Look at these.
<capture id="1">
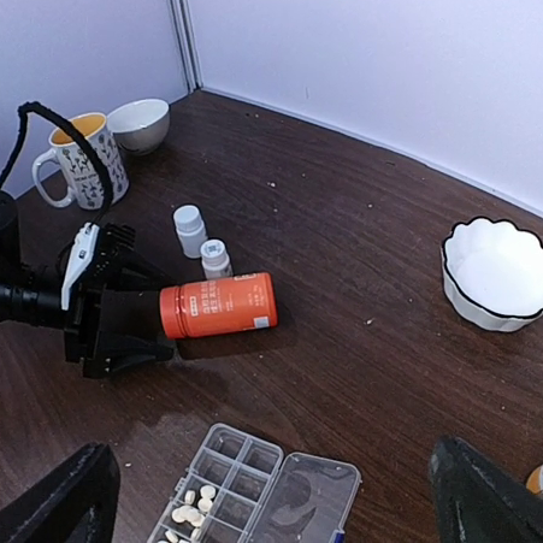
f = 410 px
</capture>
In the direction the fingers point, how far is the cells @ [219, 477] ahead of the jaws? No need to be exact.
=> ~0.14 meters
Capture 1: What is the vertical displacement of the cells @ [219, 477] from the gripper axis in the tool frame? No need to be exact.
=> 0.20 meters down
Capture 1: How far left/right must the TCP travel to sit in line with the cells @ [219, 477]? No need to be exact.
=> 0.04 meters left
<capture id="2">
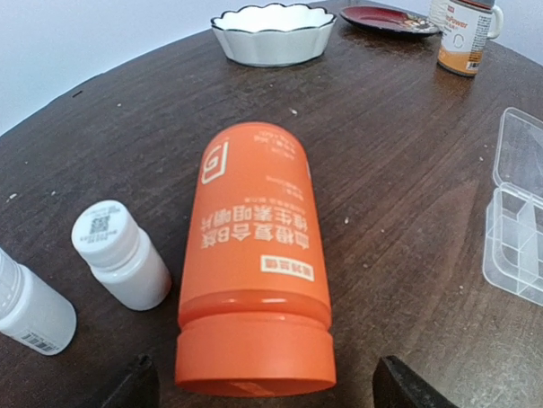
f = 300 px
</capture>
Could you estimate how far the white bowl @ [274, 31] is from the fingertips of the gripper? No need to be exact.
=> ~0.28 meters
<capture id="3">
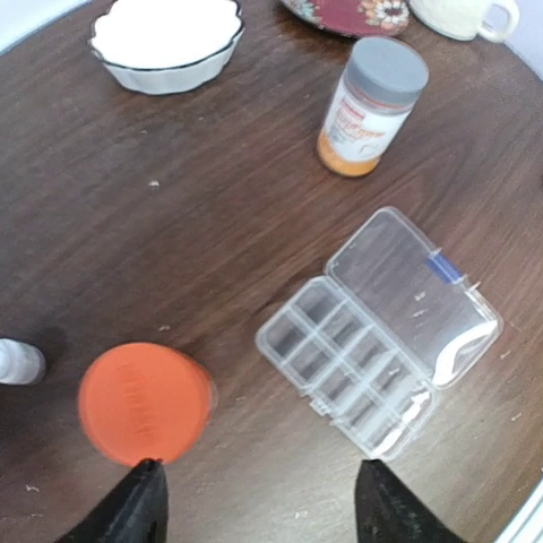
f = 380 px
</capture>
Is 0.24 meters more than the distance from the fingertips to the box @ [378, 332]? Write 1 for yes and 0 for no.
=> 1
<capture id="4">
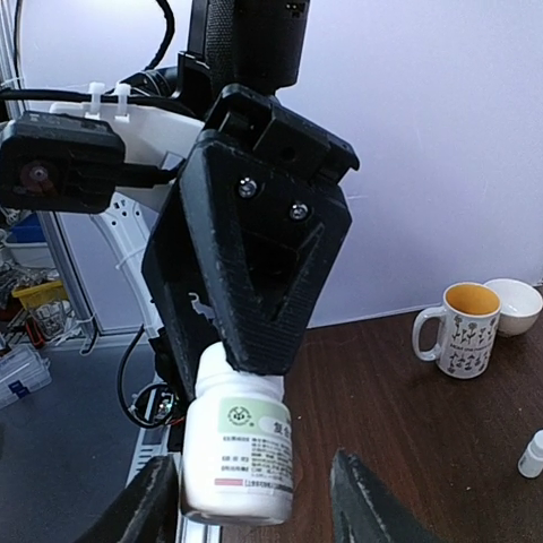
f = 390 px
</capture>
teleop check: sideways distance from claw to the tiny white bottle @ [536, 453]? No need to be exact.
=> 0.32 meters right
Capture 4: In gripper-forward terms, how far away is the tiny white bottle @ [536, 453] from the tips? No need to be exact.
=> ~0.14 meters
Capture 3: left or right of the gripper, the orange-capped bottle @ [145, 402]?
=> left
